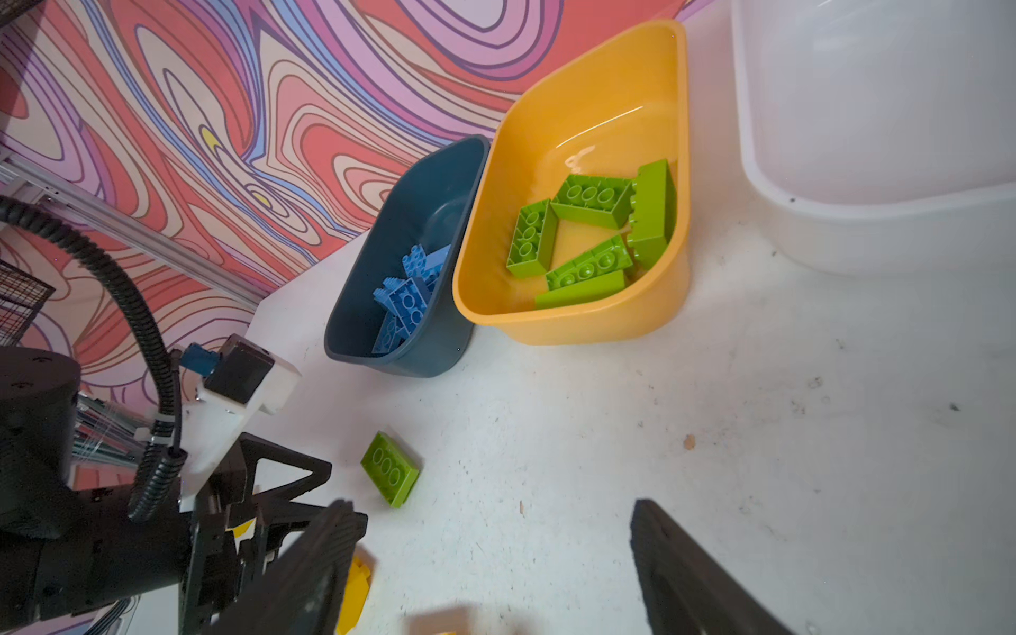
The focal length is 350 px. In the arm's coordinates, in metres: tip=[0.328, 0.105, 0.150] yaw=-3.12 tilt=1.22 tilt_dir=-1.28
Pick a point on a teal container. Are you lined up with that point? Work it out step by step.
Teal container: pixel (424, 197)
Where the gripper would land if lowered vertically: (640, 561)
Error right in the picture ≈ -0.160 m
Error up in the picture ≈ 0.376 m
Picture right, in the arm's axes = (cos(yaw), sin(yaw)) = (cos(-3.12), sin(-3.12)) = (-1.000, -0.022)
Picture up, in the arm's axes = (-sin(yaw), cos(yaw)) = (0.022, -1.000)
Move = error right * picture right + error up * picture up = -0.160 * (-1.000, -0.022) + 0.376 * (0.022, -1.000) = (0.168, -0.372) m
Goal = tip + move = (0.328, 0.105) + (0.168, -0.372) = (0.496, -0.267) m
Length of the move = sqrt(0.168^2 + (-0.372)^2) = 0.408 m
Lined up (within 0.02 m)? 0.408 >= 0.02, so no
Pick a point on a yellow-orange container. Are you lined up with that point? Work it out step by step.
Yellow-orange container: pixel (593, 109)
Where the gripper would land if lowered vertically: (640, 561)
Error right in the picture ≈ 0.057 m (measured in the arm's xy plane; from this camera angle, the point appears left of the landing spot)
Error up in the picture ≈ 0.336 m
Picture right, in the arm's axes = (cos(yaw), sin(yaw)) = (cos(-3.12), sin(-3.12)) = (-1.000, -0.022)
Picture up, in the arm's axes = (-sin(yaw), cos(yaw)) = (0.022, -1.000)
Move = error right * picture right + error up * picture up = 0.057 * (-1.000, -0.022) + 0.336 * (0.022, -1.000) = (-0.050, -0.337) m
Goal = tip + move = (0.328, 0.105) + (-0.050, -0.337) = (0.278, -0.232) m
Length of the move = sqrt((-0.050)^2 + (-0.337)^2) = 0.341 m
Lined up (within 0.02 m)? 0.341 >= 0.02, so no
